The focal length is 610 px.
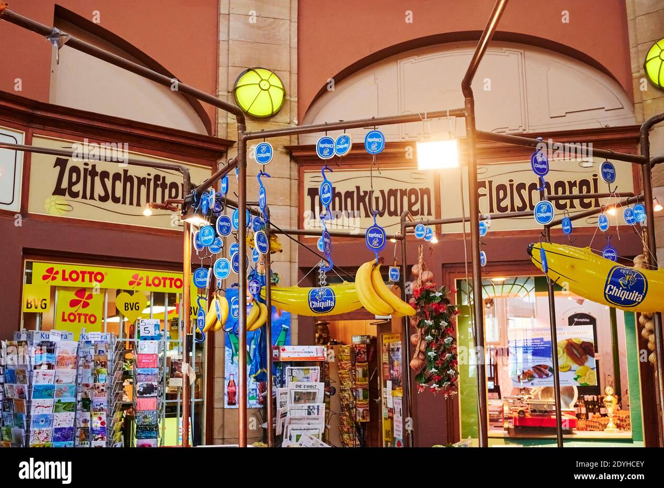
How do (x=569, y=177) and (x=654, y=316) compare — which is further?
(x=569, y=177)

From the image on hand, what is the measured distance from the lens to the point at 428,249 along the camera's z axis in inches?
378

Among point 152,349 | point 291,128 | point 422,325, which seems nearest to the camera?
point 291,128

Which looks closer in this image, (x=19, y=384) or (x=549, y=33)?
(x=19, y=384)

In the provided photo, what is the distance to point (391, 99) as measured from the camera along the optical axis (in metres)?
10.4

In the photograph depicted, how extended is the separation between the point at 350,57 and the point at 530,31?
298 cm

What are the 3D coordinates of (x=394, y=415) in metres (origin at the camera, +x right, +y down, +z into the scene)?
(0.84, 2.31, 8.22)

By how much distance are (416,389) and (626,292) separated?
4.84m

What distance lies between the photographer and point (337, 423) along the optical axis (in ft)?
35.8

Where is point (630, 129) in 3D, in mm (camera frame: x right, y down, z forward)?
(4593, -1761, 9414)

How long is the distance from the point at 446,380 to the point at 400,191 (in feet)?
14.0

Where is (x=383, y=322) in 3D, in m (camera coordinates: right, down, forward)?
(0.81, 1.24, 9.61)

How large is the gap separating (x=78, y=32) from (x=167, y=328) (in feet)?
15.1

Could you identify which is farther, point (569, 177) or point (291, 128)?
point (569, 177)

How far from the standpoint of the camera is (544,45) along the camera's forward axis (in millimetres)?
10190

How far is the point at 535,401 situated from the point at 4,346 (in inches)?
308

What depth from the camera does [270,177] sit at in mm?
9580

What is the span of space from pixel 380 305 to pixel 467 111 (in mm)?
2695

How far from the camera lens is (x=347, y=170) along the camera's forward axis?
10.1 meters

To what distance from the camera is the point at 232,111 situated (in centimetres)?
428

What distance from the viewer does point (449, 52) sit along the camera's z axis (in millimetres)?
10399

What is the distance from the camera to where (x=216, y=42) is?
9935mm

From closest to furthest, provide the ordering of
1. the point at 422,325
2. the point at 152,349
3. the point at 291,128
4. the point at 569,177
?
the point at 291,128, the point at 422,325, the point at 152,349, the point at 569,177
